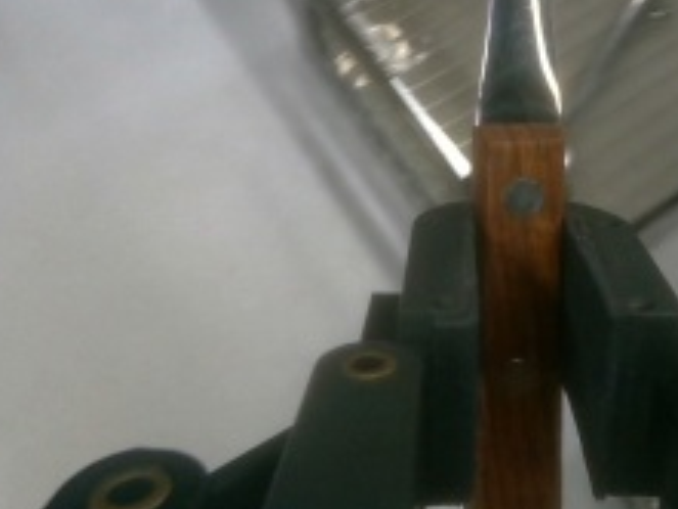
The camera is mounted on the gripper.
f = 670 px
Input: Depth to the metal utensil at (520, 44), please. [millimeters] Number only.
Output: 82
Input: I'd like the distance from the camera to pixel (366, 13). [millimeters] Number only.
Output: 269
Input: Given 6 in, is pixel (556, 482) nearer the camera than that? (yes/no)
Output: yes
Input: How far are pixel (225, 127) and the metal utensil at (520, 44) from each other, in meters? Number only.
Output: 0.195
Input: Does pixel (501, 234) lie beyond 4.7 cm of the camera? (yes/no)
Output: yes
